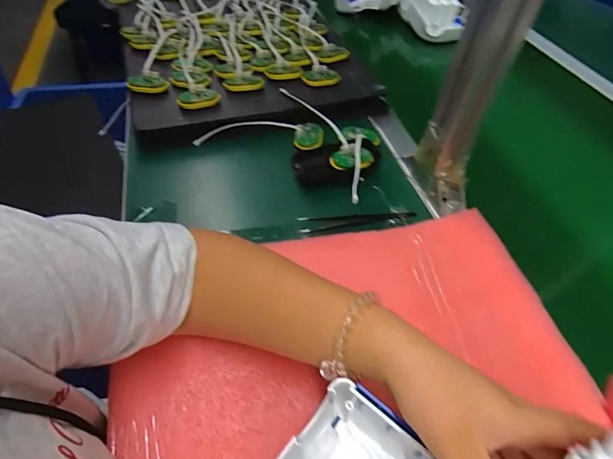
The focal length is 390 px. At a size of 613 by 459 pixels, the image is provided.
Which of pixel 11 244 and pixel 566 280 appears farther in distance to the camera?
pixel 566 280

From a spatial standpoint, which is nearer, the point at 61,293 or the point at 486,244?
the point at 61,293

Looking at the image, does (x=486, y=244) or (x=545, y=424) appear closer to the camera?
(x=545, y=424)

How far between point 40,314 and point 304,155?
357mm

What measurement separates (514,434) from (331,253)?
230mm

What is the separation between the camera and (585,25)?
3.809 ft

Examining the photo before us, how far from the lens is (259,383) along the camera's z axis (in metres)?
0.313

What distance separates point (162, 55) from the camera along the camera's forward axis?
60.5 cm

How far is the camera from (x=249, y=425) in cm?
29.2

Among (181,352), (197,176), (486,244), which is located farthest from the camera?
(197,176)

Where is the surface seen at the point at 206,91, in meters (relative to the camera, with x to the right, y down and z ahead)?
(-0.140, -0.193, 0.538)

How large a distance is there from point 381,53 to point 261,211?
50.4cm

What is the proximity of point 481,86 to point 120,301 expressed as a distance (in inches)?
14.64

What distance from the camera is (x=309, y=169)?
1.620ft

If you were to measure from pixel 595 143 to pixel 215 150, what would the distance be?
0.586 m

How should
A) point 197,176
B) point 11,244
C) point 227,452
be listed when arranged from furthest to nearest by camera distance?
point 197,176 → point 227,452 → point 11,244

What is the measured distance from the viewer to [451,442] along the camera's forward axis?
204mm

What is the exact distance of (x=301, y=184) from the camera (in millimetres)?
497

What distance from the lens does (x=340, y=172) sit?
0.484 meters

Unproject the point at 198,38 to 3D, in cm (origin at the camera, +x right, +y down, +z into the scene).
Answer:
(-18.2, -32.3, 65.3)

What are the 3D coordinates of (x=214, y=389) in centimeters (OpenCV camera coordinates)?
(-7.3, 12.7, 30.8)

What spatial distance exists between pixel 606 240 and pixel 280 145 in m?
0.643

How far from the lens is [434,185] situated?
459 millimetres
